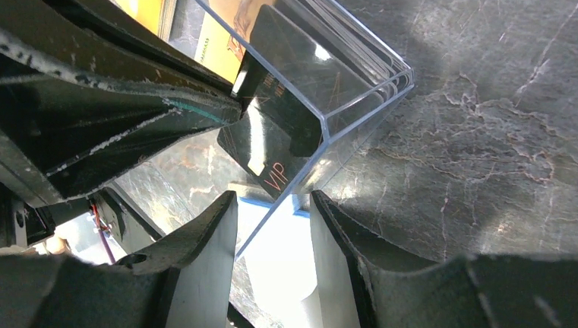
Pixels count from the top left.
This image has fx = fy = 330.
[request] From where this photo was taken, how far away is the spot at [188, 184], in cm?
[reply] 28.3 centimetres
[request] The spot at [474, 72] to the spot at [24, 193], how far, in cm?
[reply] 15.4 centimetres
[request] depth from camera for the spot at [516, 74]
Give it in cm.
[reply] 10.5 centimetres
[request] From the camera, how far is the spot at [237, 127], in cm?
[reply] 16.3 centimetres
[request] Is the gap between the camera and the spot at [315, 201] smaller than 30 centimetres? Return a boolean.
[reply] true
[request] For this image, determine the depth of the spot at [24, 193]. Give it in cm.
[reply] 10.2 centimetres
